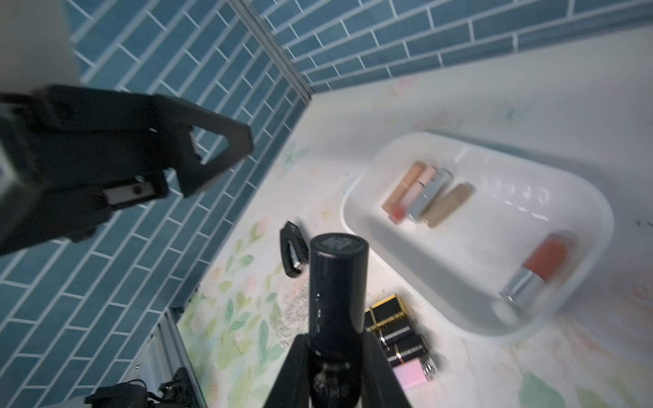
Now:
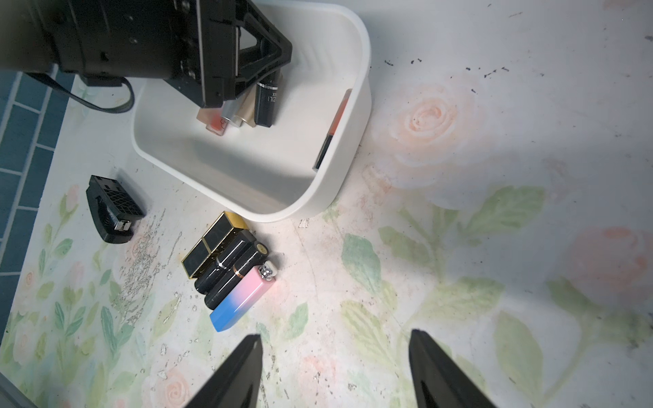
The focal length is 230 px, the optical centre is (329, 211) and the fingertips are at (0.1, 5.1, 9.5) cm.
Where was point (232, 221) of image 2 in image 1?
[401, 305]
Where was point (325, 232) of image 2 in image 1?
[500, 357]
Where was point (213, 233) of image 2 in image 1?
[382, 309]
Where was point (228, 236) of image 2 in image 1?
[397, 318]
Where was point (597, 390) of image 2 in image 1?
out of view
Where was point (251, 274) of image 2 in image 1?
[414, 365]
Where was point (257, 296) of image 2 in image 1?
[412, 387]
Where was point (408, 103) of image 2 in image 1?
[630, 265]
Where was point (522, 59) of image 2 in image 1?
out of view
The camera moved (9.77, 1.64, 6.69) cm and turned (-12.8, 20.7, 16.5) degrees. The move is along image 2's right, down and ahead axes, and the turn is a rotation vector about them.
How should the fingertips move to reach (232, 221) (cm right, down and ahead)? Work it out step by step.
Same point in image 1: (401, 305)
Lens distortion: small
With the camera's turn undone = (401, 305) rotated by (12.8, -20.7, -16.5) degrees = (329, 236)
Shift in x = 329 - 232 = 97 px
Pixels from centre = 329 - 329 = 0 px
Depth = (focal length * move right - pixels from centre * move ahead) / shift = (230 * 9.77 - 0 * 6.69) / 97 = (2247.1 - 0) / 97 = 2247.1 / 97 = 23.2 cm
Right of the camera = (x - centre x) * depth / focal length = (232 - 329) * 23.2 / 230 = -9.8 cm
Down from the camera = (y - centre y) * depth / focal length = (221 - 211) * 23.2 / 230 = 1.0 cm
From the fingertips = (right, down, depth) - fingertips = (-9.8, 1.0, 23.2) - (0.1, 5.1, 9.5) = (-9.9, -4.1, 13.7) cm
Would closing now pinch that exact spot? no
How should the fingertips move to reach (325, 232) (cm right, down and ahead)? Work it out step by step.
Same point in image 1: (500, 357)
Lens distortion: small
With the camera's turn undone = (500, 357) rotated by (12.8, -20.7, -16.5) degrees = (406, 245)
Shift in x = 406 - 325 = 81 px
Pixels from centre = 406 - 329 = 77 px
Depth = (focal length * move right - pixels from centre * move ahead) / shift = (230 * 9.77 - 77 * 6.69) / 81 = (2247.1 - 515.13) / 81 = 1731.97 / 81 = 21.4 cm
Right of the camera ≈ -0.3 cm
Down from the camera ≈ 1.8 cm
From the fingertips = (right, down, depth) - fingertips = (-0.3, 1.8, 21.4) - (0.1, 5.1, 9.5) = (-0.4, -3.3, 11.9) cm
Would closing now pinch that exact spot? no
